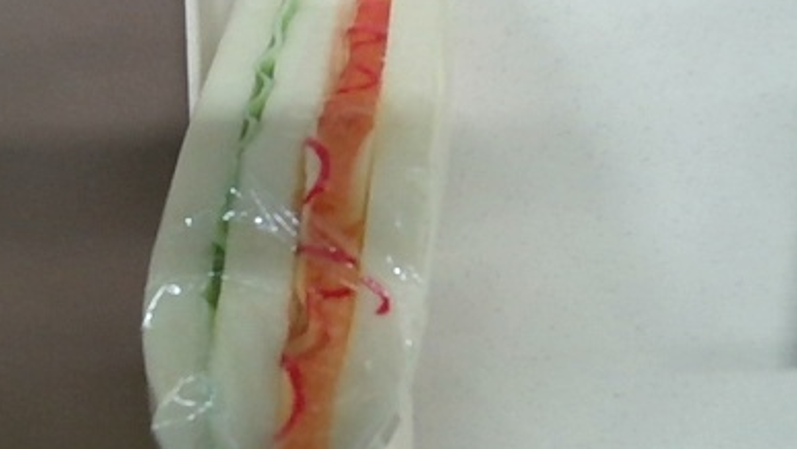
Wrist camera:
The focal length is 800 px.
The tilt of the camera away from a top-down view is 16°.
